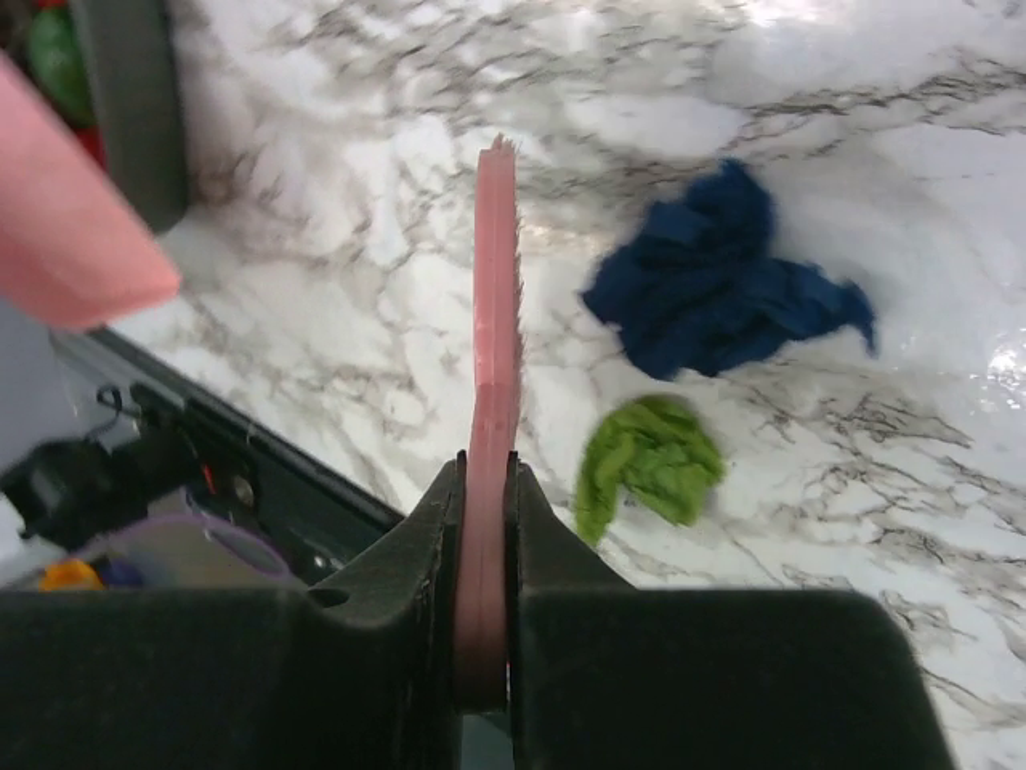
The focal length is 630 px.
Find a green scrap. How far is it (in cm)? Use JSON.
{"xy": [650, 448], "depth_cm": 30.2}
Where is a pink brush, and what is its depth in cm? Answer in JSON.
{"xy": [497, 265], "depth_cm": 15.2}
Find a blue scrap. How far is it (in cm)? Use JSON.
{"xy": [696, 295], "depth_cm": 25.2}
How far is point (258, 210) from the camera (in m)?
0.421
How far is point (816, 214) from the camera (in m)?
0.231
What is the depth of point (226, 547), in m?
0.666
